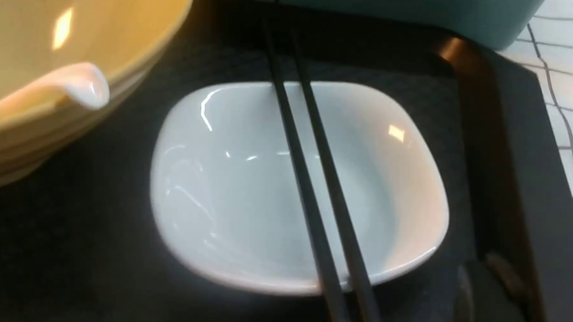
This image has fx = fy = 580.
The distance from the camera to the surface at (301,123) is 28.0 cm.
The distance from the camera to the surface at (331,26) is 35.2 cm.
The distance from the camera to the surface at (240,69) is 32.1 cm.
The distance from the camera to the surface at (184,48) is 33.2 cm.
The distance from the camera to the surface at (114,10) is 29.7 cm.
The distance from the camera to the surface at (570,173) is 28.1 cm.
